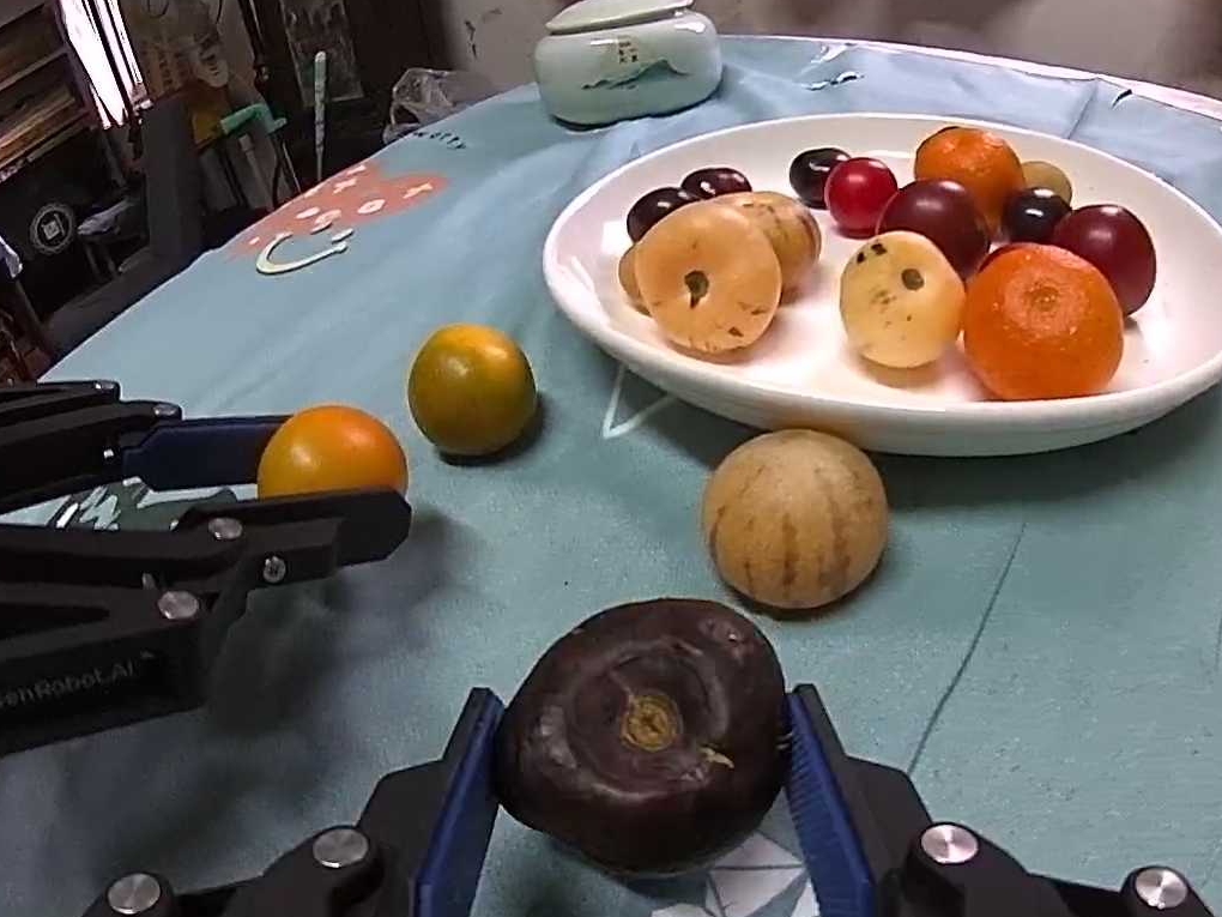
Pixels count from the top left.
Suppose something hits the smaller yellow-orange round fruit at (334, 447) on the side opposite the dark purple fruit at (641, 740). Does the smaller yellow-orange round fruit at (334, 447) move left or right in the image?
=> Right.
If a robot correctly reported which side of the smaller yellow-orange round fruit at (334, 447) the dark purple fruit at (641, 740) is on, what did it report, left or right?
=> Right.
